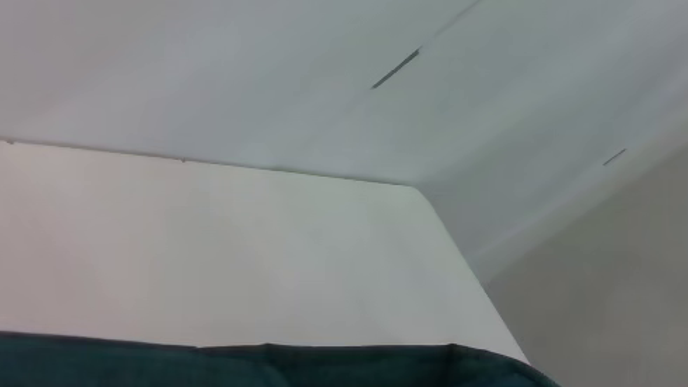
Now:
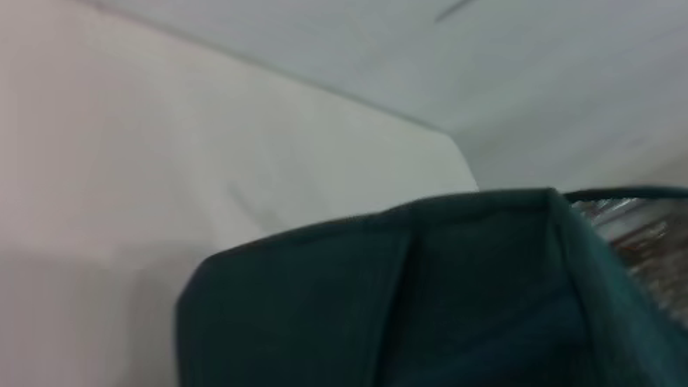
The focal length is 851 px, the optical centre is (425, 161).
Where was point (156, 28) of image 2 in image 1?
[76, 152]
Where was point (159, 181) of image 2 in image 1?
[83, 321]
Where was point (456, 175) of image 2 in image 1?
[424, 229]
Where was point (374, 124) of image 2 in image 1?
[330, 195]
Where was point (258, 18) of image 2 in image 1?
[183, 124]
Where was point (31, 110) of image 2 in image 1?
out of view
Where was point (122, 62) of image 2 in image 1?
[38, 199]
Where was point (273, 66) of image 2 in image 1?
[211, 161]
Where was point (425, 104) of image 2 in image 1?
[382, 165]
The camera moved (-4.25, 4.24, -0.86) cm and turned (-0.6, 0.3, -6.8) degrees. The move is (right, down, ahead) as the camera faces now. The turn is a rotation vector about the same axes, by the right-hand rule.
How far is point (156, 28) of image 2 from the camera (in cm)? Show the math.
Same point in image 1: (76, 152)
Lens distortion: small
With the camera's turn undone = (76, 152) rotated by (0.6, -0.3, 6.8) degrees = (75, 101)
Parallax in x = 75 - 156 = -81 px
Pixels from centre = 75 - 425 = -350 px
Depth = (focal length * move right - pixels from centre * move ahead) / parallax = (851 * (-4.25) - (-350) * (-0.86)) / (-81) = (-3616.75 - 301) / (-81) = -3917.75 / (-81) = 48.4 cm
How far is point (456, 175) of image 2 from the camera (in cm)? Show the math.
Same point in image 1: (424, 229)
Lens distortion: small
With the camera's turn undone = (424, 229) rotated by (0.6, -0.3, 6.8) degrees = (412, 219)
Parallax in x = 412 - 456 = -44 px
Pixels from centre = 412 - 425 = -13 px
Depth = (focal length * move right - pixels from centre * move ahead) / parallax = (851 * (-4.25) - (-13) * (-0.86)) / (-44) = (-3616.75 - 11.18) / (-44) = -3627.93 / (-44) = 82.5 cm
